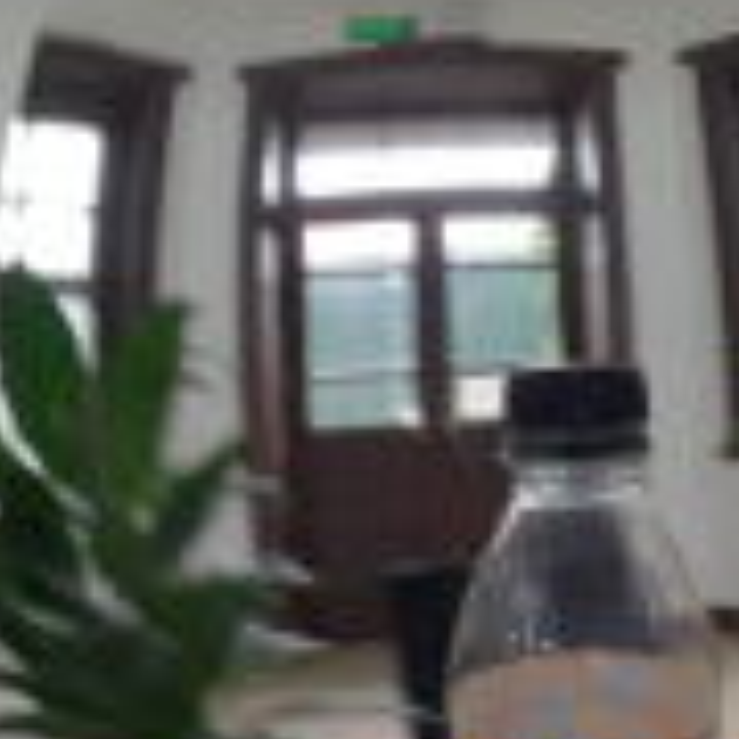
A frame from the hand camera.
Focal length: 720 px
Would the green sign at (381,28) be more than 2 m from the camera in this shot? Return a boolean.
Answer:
True
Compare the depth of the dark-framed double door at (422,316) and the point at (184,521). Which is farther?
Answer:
The dark-framed double door at (422,316).
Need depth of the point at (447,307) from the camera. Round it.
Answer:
3.6 m.
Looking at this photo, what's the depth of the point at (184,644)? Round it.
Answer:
0.4 m.
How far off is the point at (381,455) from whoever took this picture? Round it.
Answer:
3.6 m.
